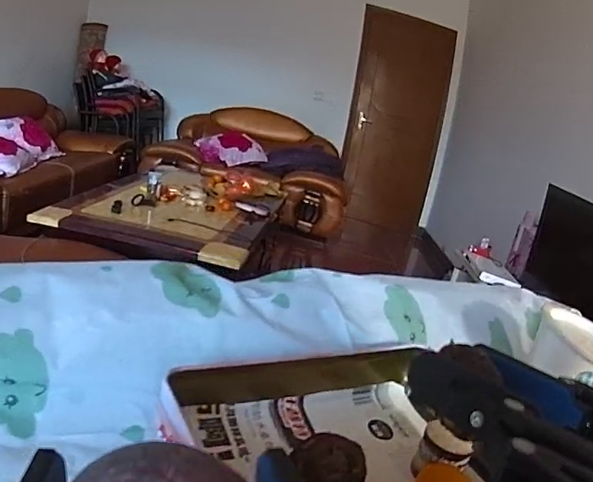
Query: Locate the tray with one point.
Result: (289, 374)
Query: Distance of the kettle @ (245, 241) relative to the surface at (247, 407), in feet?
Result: not in frame
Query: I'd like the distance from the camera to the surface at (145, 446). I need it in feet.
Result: 0.3
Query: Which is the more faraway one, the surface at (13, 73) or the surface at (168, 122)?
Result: surface at (168, 122)
